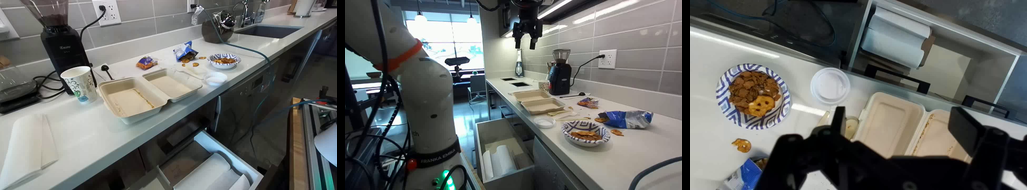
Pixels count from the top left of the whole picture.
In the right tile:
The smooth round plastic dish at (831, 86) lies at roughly 470 mm from the camera.
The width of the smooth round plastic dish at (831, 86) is 94 mm.
